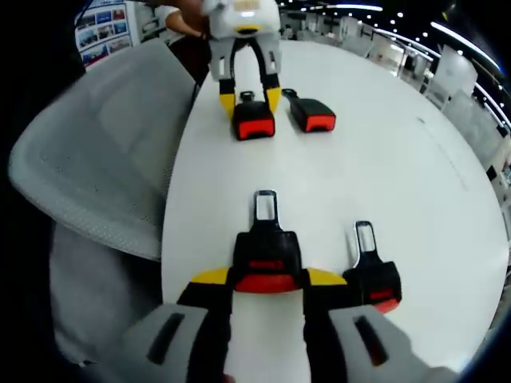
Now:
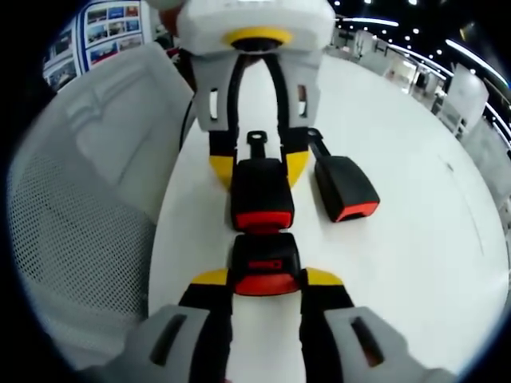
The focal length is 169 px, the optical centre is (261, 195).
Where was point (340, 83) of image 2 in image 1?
[317, 61]
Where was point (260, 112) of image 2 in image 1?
[249, 82]
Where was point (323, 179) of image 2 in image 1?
[294, 109]
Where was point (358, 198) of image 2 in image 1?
[317, 113]
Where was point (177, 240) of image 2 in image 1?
[195, 152]
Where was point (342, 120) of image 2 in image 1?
[314, 84]
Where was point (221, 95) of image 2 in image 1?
[226, 60]
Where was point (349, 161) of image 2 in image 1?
[316, 101]
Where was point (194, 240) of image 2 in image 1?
[208, 149]
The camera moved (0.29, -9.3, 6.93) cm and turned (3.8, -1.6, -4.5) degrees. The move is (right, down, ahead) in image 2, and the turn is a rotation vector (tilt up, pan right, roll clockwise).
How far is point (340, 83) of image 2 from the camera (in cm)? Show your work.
In image 1: (317, 61)
Lens distortion: too large to triangulate
Depth ≈ 45.4 cm
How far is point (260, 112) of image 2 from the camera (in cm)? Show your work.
In image 1: (249, 82)
Lens distortion: too large to triangulate
Depth ≈ 28.1 cm
